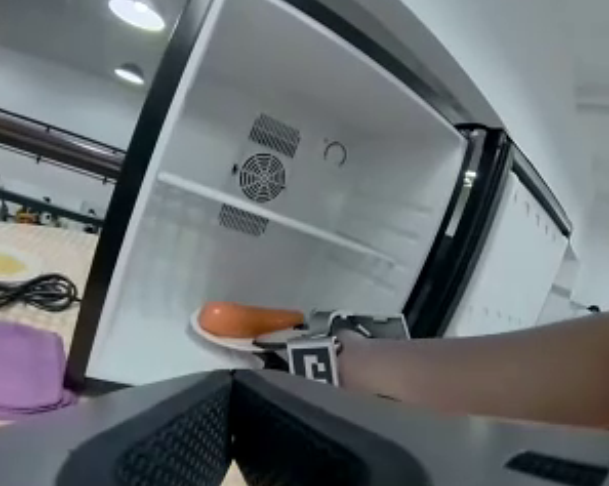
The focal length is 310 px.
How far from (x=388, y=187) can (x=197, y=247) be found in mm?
316

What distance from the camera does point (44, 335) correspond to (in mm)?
284

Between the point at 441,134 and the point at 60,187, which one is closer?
the point at 441,134

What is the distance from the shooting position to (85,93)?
356.8 cm

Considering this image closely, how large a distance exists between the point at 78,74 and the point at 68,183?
1.719 m

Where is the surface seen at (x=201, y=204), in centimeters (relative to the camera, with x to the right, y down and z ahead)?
(-15.5, -5.9, 44.9)

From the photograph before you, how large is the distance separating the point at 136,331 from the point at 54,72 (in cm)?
515.3

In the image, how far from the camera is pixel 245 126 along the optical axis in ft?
1.457

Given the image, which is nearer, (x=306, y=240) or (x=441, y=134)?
(x=441, y=134)

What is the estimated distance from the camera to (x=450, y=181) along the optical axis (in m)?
0.412

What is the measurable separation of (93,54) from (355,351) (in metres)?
5.027

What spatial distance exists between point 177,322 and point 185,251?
11.1 cm

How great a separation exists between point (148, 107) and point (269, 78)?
0.708 ft

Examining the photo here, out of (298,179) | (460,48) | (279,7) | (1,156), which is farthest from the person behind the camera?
(1,156)

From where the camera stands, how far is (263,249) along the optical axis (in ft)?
1.725

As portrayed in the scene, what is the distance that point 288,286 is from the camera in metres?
0.570

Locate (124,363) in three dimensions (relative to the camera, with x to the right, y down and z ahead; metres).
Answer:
(-0.189, 0.136, 0.287)

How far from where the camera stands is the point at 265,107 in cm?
44.9

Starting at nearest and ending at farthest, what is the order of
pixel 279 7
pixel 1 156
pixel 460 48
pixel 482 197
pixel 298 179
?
pixel 279 7, pixel 482 197, pixel 298 179, pixel 460 48, pixel 1 156

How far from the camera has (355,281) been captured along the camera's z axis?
0.501m

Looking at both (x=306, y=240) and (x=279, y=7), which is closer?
(x=279, y=7)

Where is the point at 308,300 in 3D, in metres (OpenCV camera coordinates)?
(0.009, 0.108, 0.586)

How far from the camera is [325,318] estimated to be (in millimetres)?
343
